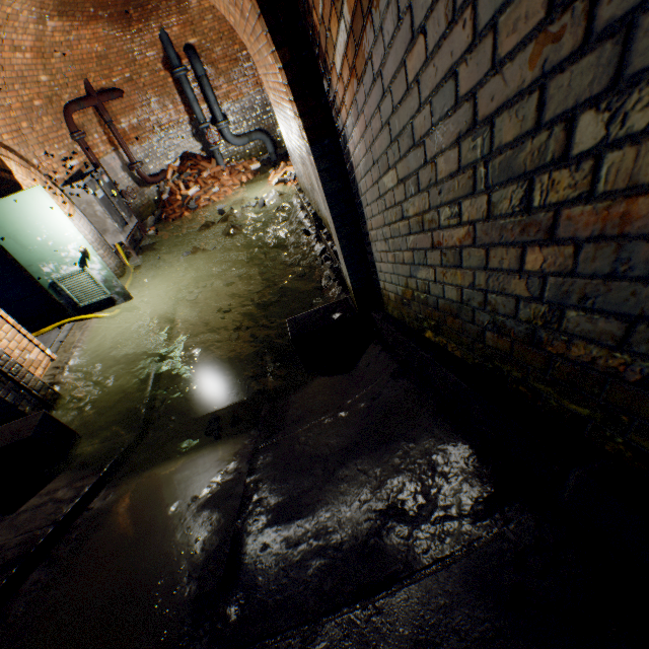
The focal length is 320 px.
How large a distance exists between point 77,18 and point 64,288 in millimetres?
5512

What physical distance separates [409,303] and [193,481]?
2233 mm

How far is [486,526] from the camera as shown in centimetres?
106

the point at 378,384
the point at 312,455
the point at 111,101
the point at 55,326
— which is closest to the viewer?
the point at 312,455

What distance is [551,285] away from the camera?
2.73ft

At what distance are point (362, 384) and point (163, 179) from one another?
9.58 meters

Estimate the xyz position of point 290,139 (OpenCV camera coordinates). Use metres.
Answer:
(-0.58, -3.14, 5.51)

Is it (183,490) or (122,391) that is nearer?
(183,490)

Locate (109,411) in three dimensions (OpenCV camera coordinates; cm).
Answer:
(-285, 115, 430)

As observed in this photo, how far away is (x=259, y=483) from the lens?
2.13 m

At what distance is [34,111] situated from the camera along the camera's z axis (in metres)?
6.17

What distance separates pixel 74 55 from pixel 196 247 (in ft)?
15.9

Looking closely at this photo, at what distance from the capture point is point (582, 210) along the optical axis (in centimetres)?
67

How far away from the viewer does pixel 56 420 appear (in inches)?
140

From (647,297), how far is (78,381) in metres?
5.87

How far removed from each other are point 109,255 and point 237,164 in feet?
18.5

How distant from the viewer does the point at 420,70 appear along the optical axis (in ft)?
3.36

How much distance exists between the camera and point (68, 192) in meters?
6.42

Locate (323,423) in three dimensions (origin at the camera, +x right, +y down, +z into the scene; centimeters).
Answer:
(0, 75, 246)

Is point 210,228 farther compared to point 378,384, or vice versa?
point 210,228

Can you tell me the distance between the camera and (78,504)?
281 cm

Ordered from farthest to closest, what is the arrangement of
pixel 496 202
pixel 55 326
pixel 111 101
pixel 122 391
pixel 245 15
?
pixel 111 101, pixel 55 326, pixel 122 391, pixel 245 15, pixel 496 202

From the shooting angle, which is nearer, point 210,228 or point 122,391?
point 122,391
